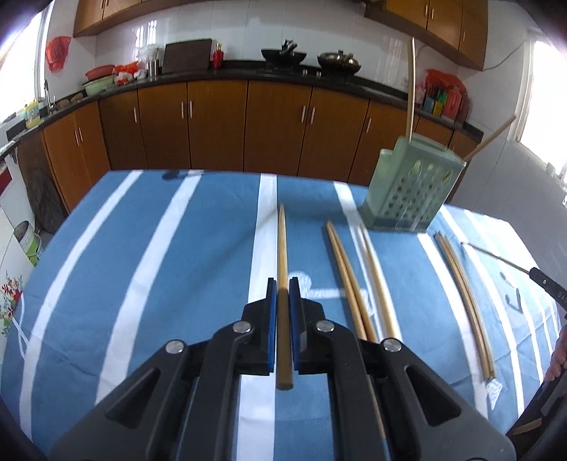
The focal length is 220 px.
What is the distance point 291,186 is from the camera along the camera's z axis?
1.200 feet

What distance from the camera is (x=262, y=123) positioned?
4.098ft

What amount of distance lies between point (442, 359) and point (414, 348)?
0.05 m

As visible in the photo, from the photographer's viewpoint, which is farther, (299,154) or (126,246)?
(299,154)

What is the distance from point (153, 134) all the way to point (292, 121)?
3.176 ft

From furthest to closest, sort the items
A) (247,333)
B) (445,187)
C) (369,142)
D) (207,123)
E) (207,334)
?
(369,142), (207,123), (445,187), (207,334), (247,333)

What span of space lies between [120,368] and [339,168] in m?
1.59

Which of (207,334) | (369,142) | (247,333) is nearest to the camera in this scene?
(247,333)

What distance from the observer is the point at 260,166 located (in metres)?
1.47

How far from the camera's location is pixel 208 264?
0.23 metres

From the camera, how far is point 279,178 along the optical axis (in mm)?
381

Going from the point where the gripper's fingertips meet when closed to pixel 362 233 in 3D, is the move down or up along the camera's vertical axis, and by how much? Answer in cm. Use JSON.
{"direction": "up", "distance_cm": 3.1}

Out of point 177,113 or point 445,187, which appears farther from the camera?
point 177,113

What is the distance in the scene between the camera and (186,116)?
3.821ft

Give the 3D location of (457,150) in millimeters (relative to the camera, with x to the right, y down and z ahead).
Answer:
(1469, -683, 1292)

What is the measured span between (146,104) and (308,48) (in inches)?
51.47

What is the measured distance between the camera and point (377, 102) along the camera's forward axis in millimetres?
1132

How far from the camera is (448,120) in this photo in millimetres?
1309

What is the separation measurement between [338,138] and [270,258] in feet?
4.31

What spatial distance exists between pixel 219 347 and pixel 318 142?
1.46 meters

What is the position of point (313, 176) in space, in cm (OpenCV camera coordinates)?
(22.3, -39.7, 154.1)

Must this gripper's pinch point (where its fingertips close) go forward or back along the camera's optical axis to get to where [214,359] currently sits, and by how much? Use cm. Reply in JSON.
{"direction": "back", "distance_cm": 7.5}

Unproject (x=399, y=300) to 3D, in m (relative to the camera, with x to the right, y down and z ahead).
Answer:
(0.140, 0.083, 0.224)

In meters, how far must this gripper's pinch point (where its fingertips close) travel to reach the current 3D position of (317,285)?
0.11

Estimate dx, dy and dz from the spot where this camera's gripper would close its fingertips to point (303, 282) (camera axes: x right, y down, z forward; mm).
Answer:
(22, 20, 101)

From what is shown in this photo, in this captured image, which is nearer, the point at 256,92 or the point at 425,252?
the point at 425,252

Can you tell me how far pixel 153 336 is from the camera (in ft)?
0.52
